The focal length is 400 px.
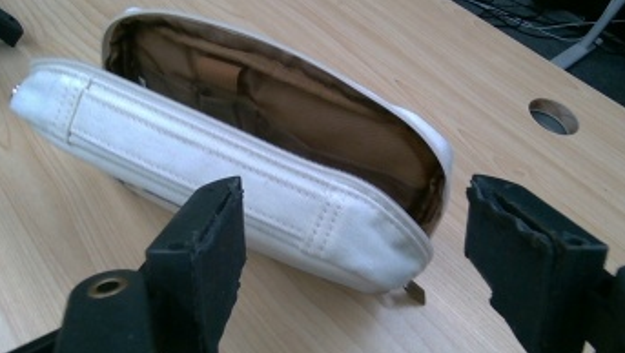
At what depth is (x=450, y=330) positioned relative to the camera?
0.238 metres

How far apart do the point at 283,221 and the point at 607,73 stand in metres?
2.048

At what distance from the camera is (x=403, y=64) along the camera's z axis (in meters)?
0.391

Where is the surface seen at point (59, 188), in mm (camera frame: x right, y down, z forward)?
(-163, 8, 257)

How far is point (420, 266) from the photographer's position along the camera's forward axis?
0.173 metres

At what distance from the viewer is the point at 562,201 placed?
0.312 meters

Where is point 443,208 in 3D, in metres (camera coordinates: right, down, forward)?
(0.067, 0.016, 0.199)

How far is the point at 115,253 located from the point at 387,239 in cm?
16.7

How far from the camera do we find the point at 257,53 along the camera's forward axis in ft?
0.674

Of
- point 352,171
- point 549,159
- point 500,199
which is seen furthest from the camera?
point 549,159

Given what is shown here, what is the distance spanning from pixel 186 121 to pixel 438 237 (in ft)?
0.623

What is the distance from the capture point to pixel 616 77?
5.468 feet

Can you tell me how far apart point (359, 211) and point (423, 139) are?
6.1cm

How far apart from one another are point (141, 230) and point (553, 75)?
0.429 m

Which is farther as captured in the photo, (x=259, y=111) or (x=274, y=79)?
(x=259, y=111)

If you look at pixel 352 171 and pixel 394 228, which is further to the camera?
pixel 352 171

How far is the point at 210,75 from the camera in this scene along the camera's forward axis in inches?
8.57

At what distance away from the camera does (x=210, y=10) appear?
398 mm

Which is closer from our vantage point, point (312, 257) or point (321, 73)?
point (312, 257)

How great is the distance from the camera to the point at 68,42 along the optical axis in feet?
1.117

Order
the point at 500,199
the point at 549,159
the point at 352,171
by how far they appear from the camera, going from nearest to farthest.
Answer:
1. the point at 500,199
2. the point at 352,171
3. the point at 549,159

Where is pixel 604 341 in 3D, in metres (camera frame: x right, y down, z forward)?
(0.049, 0.028, 0.064)

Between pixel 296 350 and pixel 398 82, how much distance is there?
25.7 cm
